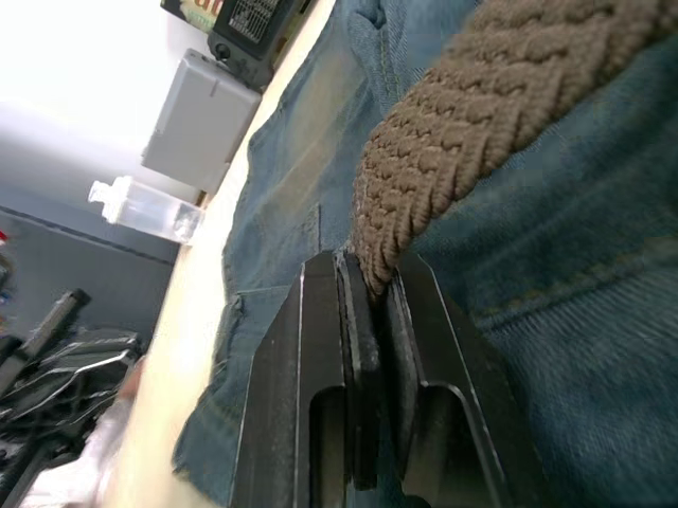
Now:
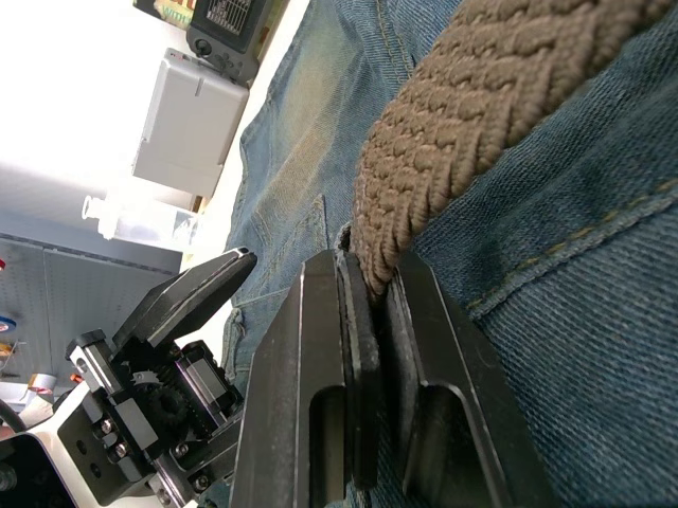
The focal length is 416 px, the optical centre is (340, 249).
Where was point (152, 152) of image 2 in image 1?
[162, 145]
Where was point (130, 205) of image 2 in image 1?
[137, 194]
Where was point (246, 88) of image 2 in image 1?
[259, 93]
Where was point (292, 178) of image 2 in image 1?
[291, 186]
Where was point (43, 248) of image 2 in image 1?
[46, 226]
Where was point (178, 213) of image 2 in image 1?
[181, 205]
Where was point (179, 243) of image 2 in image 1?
[179, 235]
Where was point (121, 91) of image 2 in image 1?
[139, 83]
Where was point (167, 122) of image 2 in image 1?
[181, 118]
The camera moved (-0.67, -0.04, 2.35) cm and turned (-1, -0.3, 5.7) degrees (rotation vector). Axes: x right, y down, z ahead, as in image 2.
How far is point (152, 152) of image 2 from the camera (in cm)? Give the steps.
Same point in image 1: (162, 145)
Lens distortion: small
With the camera's turn undone = (162, 145) rotated by (1, 0.3, -5.7) degrees = (154, 156)
Shift in y = 156 - 152 = 4 px, too small to triangulate
Estimated depth ~ 60.5 cm
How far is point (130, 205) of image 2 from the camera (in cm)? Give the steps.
Same point in image 1: (137, 194)
Lens distortion: small
With the camera's turn undone = (137, 194) rotated by (1, 0.3, -5.7) degrees = (134, 207)
Shift in x = 134 - 130 = 4 px, too small to triangulate
Estimated depth ~ 62.9 cm
